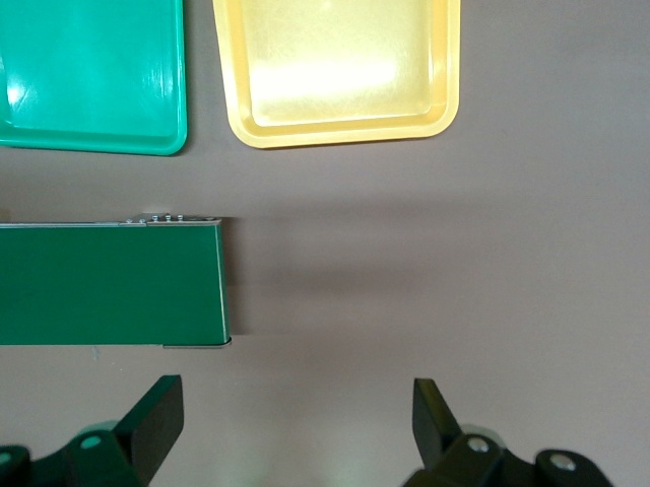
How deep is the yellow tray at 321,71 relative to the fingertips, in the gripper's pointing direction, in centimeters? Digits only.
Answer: 32.6
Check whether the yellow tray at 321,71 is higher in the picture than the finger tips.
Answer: yes
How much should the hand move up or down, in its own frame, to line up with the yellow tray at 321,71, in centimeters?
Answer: up 22.8
